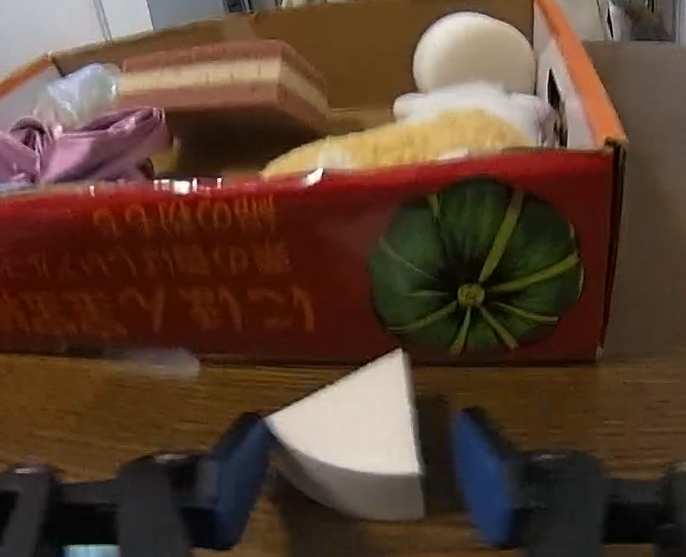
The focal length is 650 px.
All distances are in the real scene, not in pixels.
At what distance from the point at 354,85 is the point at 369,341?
220 millimetres

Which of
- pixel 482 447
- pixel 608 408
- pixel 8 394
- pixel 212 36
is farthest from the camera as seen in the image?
pixel 212 36

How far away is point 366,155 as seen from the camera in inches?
7.73

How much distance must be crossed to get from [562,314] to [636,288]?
0.179 feet

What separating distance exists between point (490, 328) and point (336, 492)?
6.3 centimetres

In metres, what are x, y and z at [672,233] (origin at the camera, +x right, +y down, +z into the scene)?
(0.128, -0.018, 0.228)

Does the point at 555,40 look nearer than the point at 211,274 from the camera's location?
No

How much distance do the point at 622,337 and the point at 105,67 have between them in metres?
0.33

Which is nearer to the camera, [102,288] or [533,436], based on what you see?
[533,436]

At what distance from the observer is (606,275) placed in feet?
0.53

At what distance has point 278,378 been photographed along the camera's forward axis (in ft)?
0.66

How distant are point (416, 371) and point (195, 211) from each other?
8.0cm

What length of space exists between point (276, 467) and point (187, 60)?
0.23 meters

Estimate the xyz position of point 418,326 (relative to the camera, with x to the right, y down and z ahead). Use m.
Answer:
(0.021, 0.013, 0.181)

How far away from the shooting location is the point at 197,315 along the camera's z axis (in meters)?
0.20

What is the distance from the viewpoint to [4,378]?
22.1 cm

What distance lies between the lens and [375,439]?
0.486 ft

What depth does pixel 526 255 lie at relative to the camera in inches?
6.28

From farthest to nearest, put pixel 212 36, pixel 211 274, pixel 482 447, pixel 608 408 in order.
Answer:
pixel 212 36
pixel 211 274
pixel 608 408
pixel 482 447

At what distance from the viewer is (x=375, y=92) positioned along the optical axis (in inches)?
14.42

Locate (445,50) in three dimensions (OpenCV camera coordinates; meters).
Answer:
(0.050, -0.112, 0.302)

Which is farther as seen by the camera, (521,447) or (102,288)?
(102,288)

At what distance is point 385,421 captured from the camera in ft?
0.50
